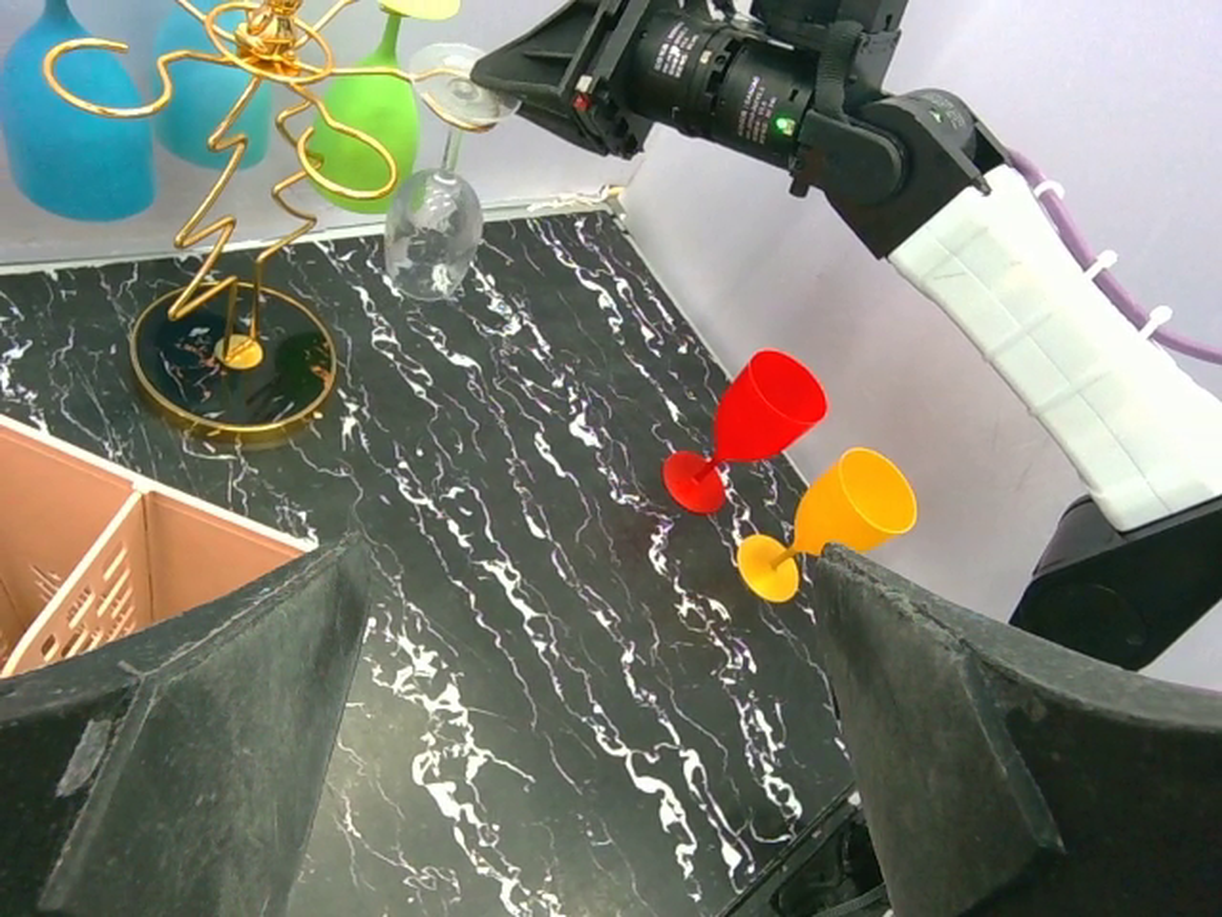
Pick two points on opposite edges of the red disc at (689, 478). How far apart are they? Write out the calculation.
Actual span: about 7.2 cm
Edges: (670, 458), (718, 507)
Apparent span = sqrt((718 - 670)^2 + (507 - 458)^2) = 69 px
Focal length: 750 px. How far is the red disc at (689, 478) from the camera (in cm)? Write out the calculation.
Depth = focal length * actual span / apparent span = 750 * 7.2 / 69 = 78.3 cm
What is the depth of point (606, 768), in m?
0.585
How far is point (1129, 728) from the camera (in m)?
0.060
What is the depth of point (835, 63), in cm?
35.3
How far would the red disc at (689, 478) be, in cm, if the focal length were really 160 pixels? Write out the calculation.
Depth = focal length * actual span / apparent span = 160 * 7.2 / 69 = 16.7 cm
